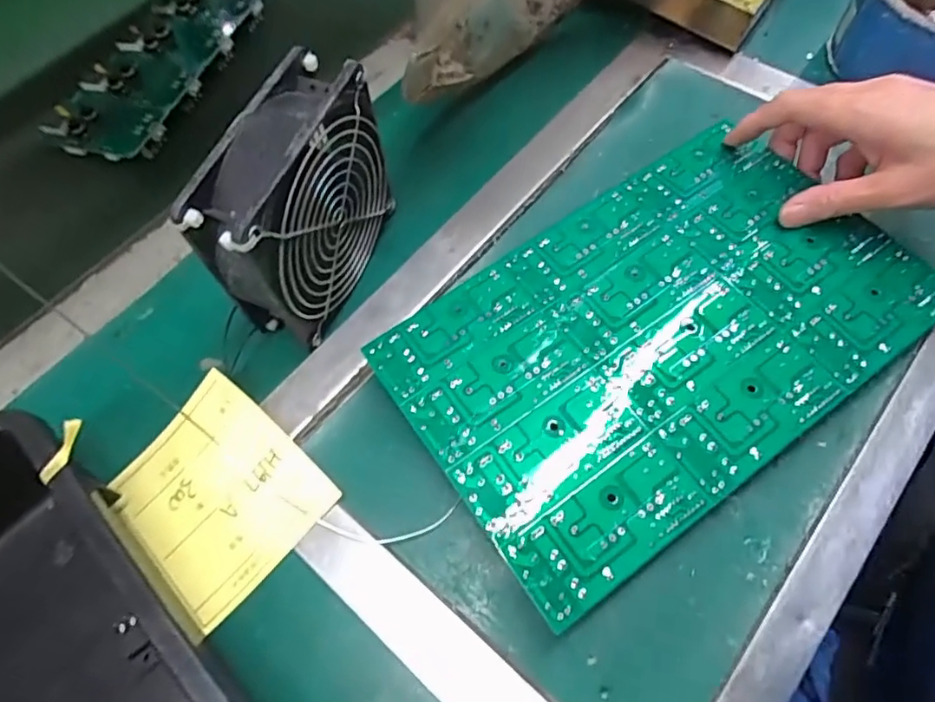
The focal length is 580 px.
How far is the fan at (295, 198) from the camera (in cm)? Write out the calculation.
Edge pixels: (362, 64), (208, 270)
Real size: about 14.3 cm
Apparent size = sqrt((362 - 208)^2 + (270 - 64)^2) = 257 px
Depth = focal length * real size / apparent size = 580 * 14.3 / 257 = 32.3 cm
